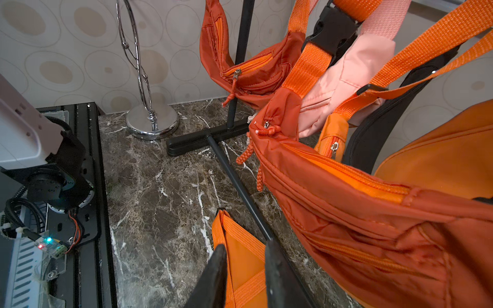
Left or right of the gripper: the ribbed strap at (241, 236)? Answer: Left.
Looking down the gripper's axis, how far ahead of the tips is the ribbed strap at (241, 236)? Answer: 189 millimeters.
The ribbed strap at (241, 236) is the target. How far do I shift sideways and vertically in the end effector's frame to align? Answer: 11 millimeters left, 221 millimeters down.
